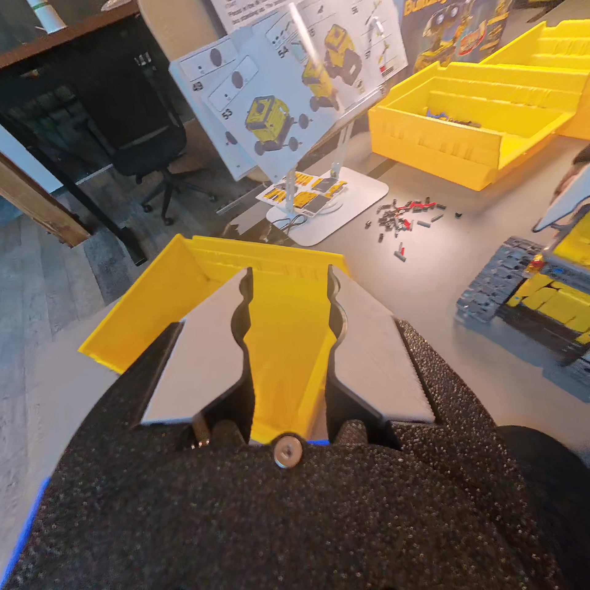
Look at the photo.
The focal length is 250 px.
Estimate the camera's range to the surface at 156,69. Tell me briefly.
Its depth is about 1.68 metres.
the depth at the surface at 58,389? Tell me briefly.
1.22 metres from the camera.
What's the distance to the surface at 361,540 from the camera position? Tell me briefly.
Somewhere near 0.04 metres.
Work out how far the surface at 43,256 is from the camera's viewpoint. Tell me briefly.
I'd estimate 2.07 metres.
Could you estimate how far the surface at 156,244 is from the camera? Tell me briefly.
That's 1.81 metres.
